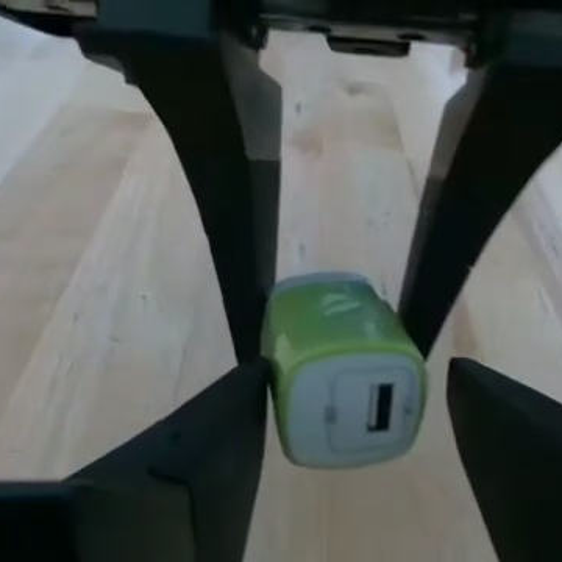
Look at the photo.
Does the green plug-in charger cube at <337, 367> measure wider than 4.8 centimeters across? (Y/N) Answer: N
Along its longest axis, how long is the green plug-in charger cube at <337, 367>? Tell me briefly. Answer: It's 4.2 centimeters long.
